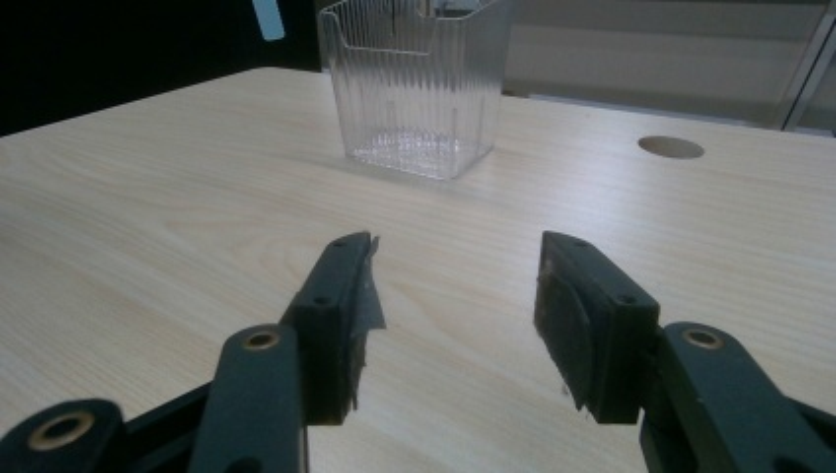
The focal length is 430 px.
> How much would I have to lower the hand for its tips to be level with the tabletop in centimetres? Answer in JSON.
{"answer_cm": 6.9}
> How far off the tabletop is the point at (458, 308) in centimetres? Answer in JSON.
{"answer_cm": 0.0}
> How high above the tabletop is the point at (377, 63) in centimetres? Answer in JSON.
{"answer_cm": 7.6}
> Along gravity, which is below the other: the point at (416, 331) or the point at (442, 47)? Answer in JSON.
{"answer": "point at (416, 331)"}
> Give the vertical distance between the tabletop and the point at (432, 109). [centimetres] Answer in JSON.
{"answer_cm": 5.1}
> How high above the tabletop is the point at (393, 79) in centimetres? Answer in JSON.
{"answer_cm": 6.7}
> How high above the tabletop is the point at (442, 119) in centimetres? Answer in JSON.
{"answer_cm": 4.5}
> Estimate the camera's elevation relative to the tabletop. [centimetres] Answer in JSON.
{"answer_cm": 13.8}
